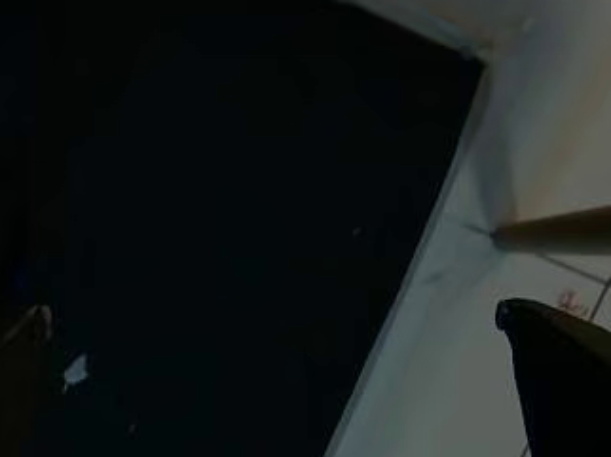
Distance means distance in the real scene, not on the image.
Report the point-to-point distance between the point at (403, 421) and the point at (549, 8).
Roughly 37.9 centimeters.
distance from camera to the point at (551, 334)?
Roughly 10.2 centimeters.
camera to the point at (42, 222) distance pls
Roughly 62.3 centimeters.
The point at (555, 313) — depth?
Roughly 10.5 centimeters.
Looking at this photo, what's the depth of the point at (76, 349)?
Roughly 64.1 centimeters.
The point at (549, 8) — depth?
Roughly 65.9 centimeters.
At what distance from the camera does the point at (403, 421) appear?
Roughly 71.5 centimeters.
